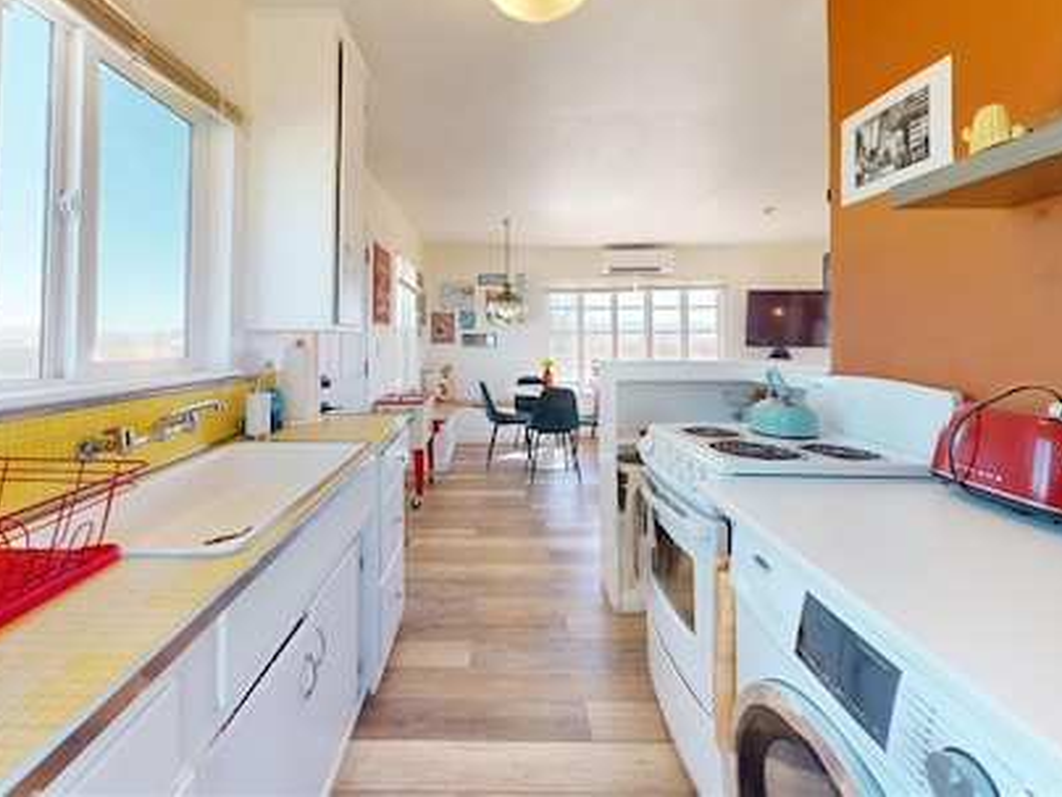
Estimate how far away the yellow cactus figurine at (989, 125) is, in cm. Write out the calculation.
Edge pixels: (966, 150), (1025, 127)
Physical size ≈ 12.8 cm
Size in pixels = √((1025 - 966)² + (150 - 127)²) = 63 px
Focal length ≈ 550 px
Depth = focal length · physical size / size in pixels = 550 · 12.8 / 63 = 111.7 cm
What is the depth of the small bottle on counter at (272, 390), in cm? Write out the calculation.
Edge pixels: (266, 360), (277, 430)
Physical size ≈ 27.3 cm
Size in pixels = √((277 - 266)² + (430 - 360)²) = 71 px
Depth = focal length · physical size / size in pixels = 550 · 27.3 / 71 = 211.5 cm
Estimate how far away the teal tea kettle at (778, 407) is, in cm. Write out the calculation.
Edge pixels: (746, 416), (818, 416)
Physical size ≈ 21.9 cm
Size in pixels = 818 - 746 = 72 px
Depth = focal length · physical size / size in pixels = 550 · 21.9 / 72 = 167.3 cm
